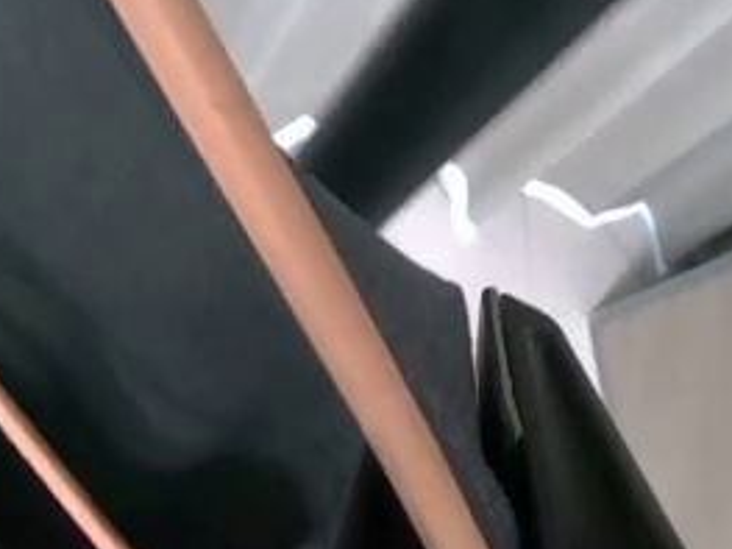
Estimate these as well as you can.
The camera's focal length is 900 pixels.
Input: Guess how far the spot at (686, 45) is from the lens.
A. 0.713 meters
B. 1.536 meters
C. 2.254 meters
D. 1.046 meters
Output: D
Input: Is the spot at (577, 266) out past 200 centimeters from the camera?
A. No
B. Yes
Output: A
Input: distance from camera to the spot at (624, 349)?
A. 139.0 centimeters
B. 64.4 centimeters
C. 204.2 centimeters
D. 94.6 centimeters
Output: A
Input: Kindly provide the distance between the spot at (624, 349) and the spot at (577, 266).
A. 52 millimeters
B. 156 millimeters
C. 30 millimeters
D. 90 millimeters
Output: B
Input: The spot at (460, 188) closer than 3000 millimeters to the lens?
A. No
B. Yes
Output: B
